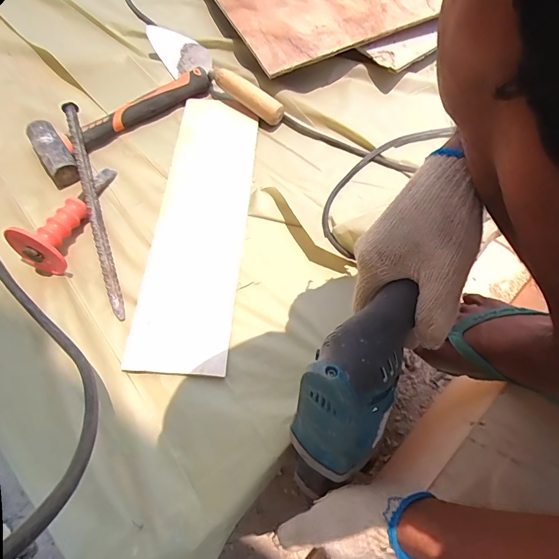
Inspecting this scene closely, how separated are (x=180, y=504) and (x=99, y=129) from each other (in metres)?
0.49

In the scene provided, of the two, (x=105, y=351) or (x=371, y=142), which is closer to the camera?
(x=105, y=351)

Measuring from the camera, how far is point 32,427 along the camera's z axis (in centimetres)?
42.1

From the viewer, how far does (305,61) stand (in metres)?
0.58

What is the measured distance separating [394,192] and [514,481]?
392 millimetres

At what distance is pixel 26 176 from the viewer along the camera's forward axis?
1.754ft

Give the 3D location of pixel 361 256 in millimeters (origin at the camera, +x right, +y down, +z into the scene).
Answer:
(65, -19, 303)

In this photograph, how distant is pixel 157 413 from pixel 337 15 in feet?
2.14

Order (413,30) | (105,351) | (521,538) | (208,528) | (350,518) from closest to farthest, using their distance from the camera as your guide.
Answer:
(521,538)
(350,518)
(208,528)
(105,351)
(413,30)

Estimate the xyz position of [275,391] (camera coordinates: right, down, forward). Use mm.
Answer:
(-5, 131, 442)

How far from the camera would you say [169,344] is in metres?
0.45

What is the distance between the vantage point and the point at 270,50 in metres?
0.58

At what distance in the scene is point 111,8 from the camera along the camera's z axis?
628mm

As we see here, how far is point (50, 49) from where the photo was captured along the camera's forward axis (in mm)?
555

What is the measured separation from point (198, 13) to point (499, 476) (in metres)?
0.81

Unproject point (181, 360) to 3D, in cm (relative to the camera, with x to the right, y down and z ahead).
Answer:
(-11.6, 9.6, 44.9)

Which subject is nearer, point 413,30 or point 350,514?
point 350,514

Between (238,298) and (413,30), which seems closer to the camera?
(238,298)

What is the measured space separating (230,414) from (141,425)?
0.10 m

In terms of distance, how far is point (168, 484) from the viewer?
405 millimetres

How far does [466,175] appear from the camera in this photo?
0.28 metres

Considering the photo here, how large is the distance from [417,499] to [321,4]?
0.71 meters

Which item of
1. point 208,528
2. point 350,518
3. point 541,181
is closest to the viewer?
point 541,181
